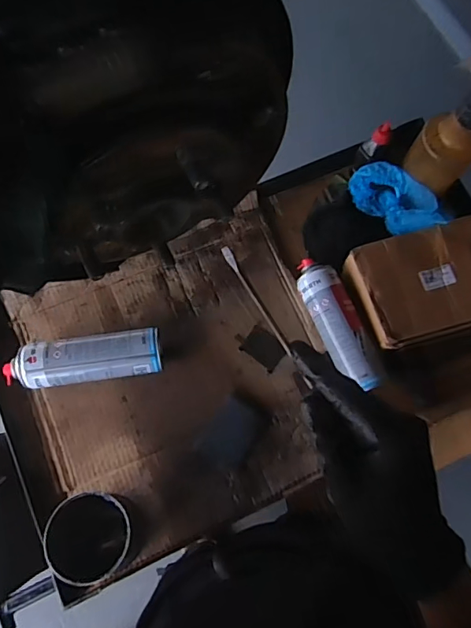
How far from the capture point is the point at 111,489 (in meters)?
0.684

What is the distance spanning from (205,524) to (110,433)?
0.189 m

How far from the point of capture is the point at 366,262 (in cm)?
71.8

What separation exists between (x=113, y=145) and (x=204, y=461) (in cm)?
51.6

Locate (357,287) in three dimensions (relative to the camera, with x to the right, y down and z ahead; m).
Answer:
(0.186, -0.040, 0.727)

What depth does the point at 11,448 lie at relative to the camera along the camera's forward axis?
26.50 inches

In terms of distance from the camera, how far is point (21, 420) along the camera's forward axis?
691 mm

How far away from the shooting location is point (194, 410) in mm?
722

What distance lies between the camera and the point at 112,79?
277 mm

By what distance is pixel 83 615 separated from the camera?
1355 mm

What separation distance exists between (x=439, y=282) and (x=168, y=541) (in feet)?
1.765

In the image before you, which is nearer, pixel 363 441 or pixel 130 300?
pixel 363 441

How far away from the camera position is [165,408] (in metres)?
0.720

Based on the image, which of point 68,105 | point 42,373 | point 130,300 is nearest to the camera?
point 68,105

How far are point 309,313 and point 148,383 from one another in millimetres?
270

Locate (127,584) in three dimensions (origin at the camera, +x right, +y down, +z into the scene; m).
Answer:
(-0.316, 0.789, 1.397)

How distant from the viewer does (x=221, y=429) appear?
0.715 meters

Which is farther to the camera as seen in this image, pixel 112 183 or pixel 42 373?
pixel 42 373

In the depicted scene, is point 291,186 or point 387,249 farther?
point 291,186

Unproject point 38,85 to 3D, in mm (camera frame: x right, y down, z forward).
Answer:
(-105, -122, 256)

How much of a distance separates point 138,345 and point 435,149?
505 mm

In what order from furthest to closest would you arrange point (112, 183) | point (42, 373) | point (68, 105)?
1. point (42, 373)
2. point (112, 183)
3. point (68, 105)

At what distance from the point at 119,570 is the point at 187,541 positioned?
0.317 ft
